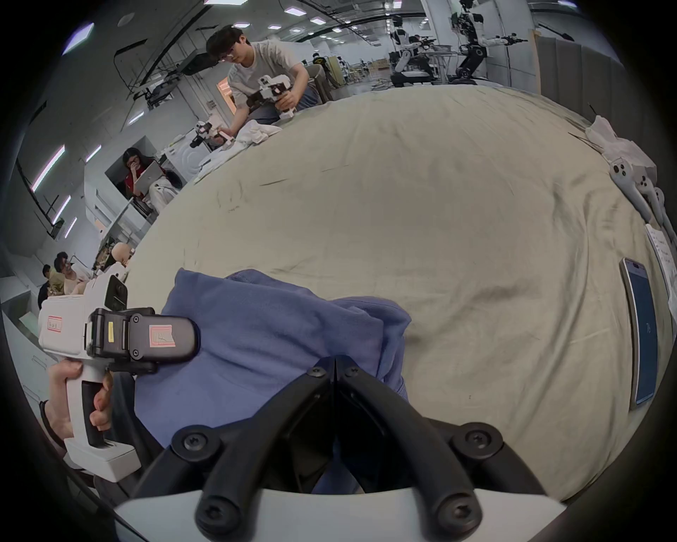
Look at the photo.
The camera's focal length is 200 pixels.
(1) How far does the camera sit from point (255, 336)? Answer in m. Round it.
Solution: 0.14
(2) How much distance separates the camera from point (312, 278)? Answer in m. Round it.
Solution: 0.16
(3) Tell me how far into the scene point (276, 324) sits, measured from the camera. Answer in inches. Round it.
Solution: 5
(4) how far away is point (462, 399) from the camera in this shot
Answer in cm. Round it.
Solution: 8
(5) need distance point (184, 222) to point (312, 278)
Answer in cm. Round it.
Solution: 46
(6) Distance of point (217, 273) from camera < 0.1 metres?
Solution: No.
